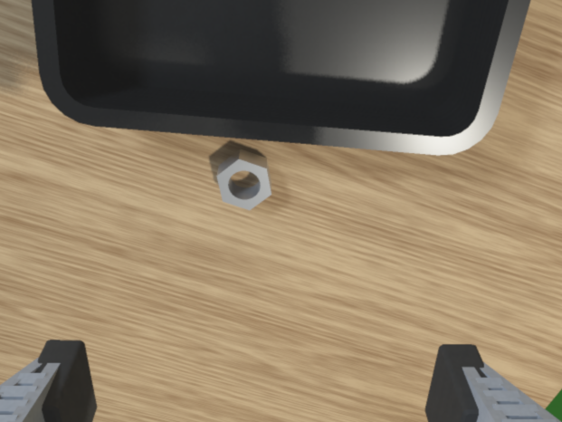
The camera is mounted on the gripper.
1. Pixel (63, 259) and the nut at (238, 192): distance in cm?
7.1 cm
2. Pixel (438, 24) from pixel (197, 377), distance in cm?
16.1 cm
3. What's the depth to the nut at (238, 192) in cm?
18.4 cm
